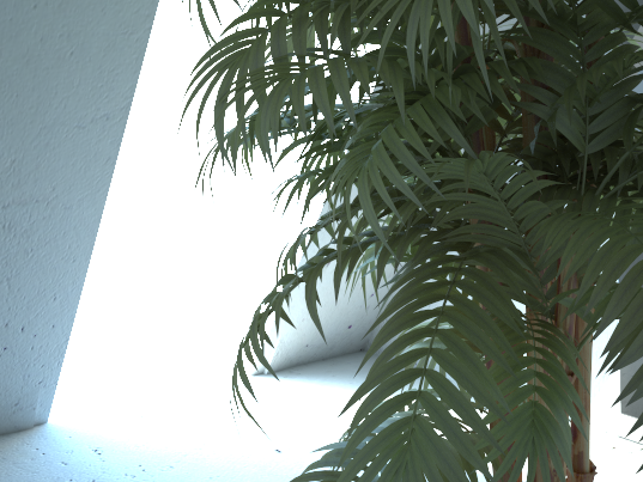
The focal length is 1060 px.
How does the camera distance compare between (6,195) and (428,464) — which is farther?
(6,195)

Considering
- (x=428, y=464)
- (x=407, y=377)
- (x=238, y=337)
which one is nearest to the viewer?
(x=428, y=464)

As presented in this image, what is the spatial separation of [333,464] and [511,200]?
36cm

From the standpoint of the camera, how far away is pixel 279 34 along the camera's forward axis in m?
1.00

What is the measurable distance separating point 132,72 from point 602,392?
1.44 metres

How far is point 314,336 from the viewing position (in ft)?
10.9

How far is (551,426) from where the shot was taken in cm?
107

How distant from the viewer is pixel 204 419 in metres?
2.93

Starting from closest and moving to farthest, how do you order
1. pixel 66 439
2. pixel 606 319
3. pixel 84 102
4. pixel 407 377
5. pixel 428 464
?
pixel 606 319 < pixel 428 464 < pixel 407 377 < pixel 84 102 < pixel 66 439

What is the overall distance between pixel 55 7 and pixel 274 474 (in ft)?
3.98

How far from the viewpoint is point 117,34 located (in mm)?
2086

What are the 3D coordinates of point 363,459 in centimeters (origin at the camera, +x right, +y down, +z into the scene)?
(4, 20, 101)

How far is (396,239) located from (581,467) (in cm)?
34

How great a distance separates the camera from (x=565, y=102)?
1.06m

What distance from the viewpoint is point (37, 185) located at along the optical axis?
2269mm

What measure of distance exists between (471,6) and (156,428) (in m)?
2.14

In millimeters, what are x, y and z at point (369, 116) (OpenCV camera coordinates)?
(51, -133, 1137)

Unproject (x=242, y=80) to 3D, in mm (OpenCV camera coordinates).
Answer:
(-74, -151, 992)

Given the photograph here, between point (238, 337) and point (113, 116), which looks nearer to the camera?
point (113, 116)

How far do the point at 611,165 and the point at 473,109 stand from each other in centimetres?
18

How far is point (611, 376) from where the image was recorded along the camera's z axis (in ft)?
8.98

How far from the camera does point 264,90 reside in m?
0.94

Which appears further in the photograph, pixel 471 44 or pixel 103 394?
pixel 103 394
